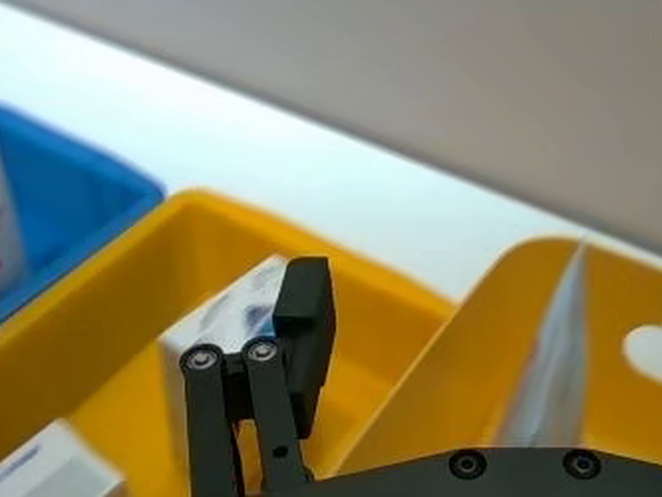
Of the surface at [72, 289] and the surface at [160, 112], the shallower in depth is the surface at [72, 289].
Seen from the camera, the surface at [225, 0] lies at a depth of 547 millimetres.
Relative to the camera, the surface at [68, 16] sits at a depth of 655 millimetres.
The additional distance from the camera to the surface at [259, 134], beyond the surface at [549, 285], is 226 millimetres.
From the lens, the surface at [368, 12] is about 487 millimetres away.
